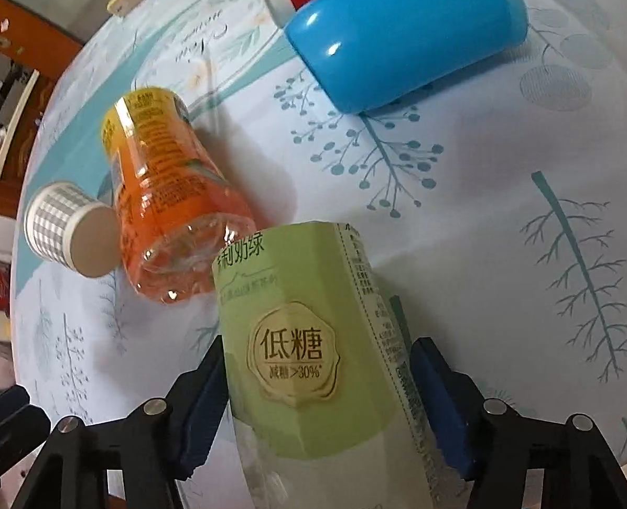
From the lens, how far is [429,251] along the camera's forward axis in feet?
0.434

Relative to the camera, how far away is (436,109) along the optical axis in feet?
0.466

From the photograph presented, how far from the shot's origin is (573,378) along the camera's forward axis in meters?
0.094

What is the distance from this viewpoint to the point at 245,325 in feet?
0.289

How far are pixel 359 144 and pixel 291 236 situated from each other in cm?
8.6

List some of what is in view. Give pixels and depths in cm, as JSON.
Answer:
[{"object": "green cup", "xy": [310, 365], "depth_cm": 8.0}]

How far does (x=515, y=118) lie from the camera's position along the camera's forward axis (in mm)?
124

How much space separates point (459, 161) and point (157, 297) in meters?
0.156

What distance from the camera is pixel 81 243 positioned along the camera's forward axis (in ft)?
0.598

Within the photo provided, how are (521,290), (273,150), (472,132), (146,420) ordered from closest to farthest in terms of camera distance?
1. (146,420)
2. (521,290)
3. (472,132)
4. (273,150)

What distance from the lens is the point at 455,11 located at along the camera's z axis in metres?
0.095

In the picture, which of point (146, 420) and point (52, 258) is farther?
point (52, 258)

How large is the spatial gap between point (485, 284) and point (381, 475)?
0.086 meters

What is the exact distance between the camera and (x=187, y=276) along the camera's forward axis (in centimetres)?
14.1

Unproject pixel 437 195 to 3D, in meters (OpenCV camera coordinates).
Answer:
(0.055, -0.027, 0.135)

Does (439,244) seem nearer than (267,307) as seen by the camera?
No

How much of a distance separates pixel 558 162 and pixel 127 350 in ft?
0.950

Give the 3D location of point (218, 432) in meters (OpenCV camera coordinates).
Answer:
(-0.055, 0.102, 0.160)
